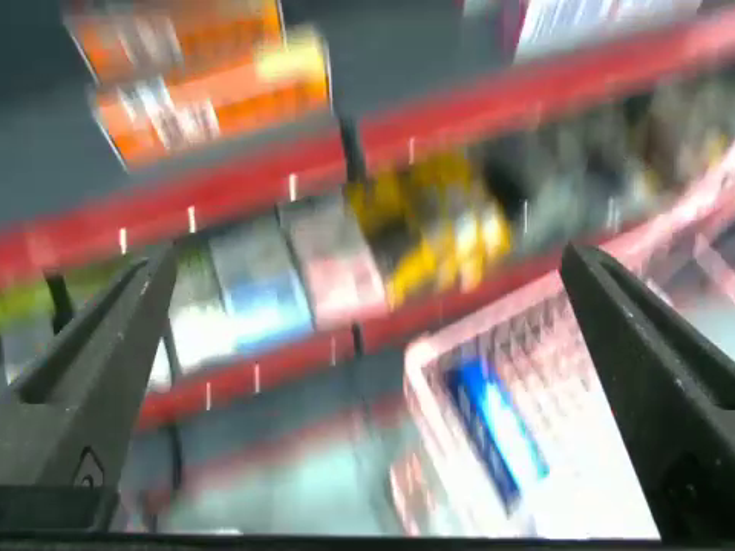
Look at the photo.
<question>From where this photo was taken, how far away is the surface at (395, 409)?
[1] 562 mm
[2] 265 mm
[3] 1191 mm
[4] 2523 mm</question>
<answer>[3]</answer>
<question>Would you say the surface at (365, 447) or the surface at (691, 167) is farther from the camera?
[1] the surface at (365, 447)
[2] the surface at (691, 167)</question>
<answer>[1]</answer>
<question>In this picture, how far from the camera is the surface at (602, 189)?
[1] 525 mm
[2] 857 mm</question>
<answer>[2]</answer>
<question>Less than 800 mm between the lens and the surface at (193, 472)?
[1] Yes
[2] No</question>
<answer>[2]</answer>
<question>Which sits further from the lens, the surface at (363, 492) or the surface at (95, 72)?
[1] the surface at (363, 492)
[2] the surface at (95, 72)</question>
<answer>[1]</answer>
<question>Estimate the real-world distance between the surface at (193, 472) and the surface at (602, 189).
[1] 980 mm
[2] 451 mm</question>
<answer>[1]</answer>
